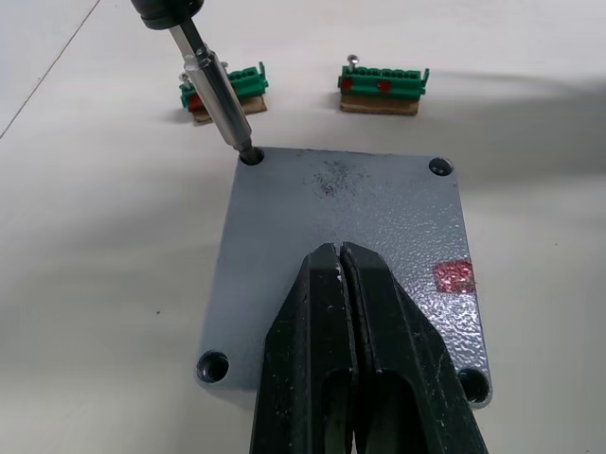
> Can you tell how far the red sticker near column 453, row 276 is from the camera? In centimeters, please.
The depth is 9.8 cm.
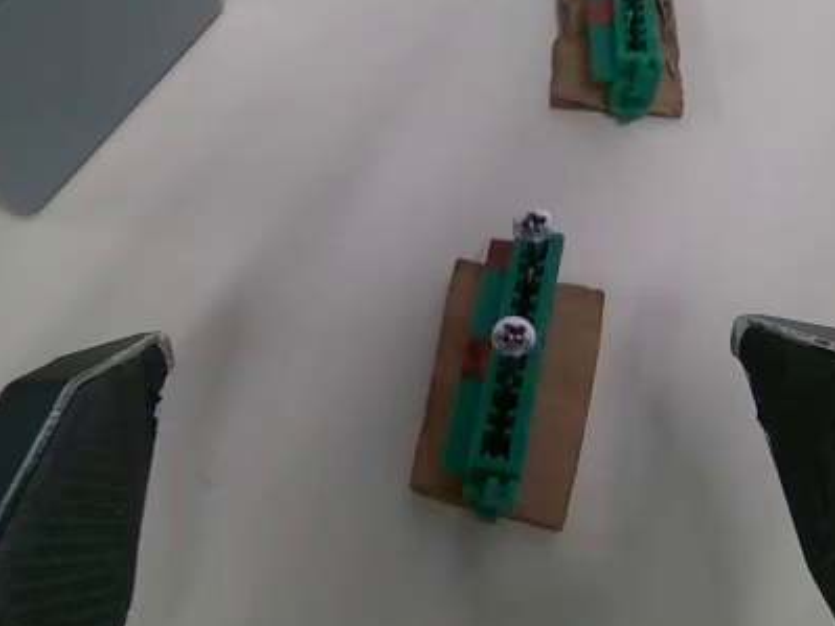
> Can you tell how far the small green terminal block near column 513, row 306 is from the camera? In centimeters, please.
The depth is 13.1 cm.
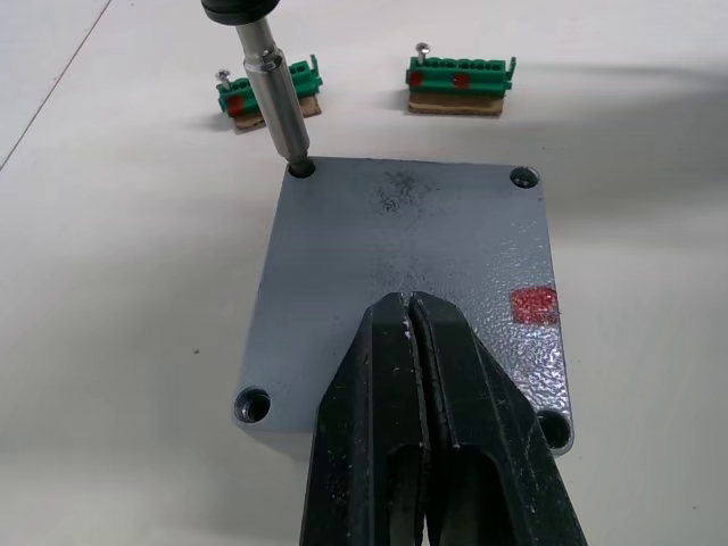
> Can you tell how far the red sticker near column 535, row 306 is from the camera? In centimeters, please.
The depth is 10.3 cm.
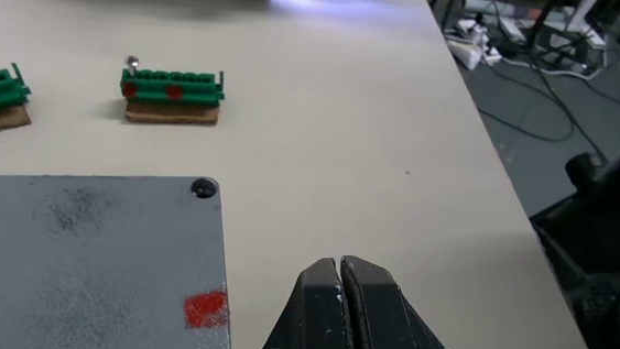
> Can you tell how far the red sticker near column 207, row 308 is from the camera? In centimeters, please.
The depth is 10.9 cm.
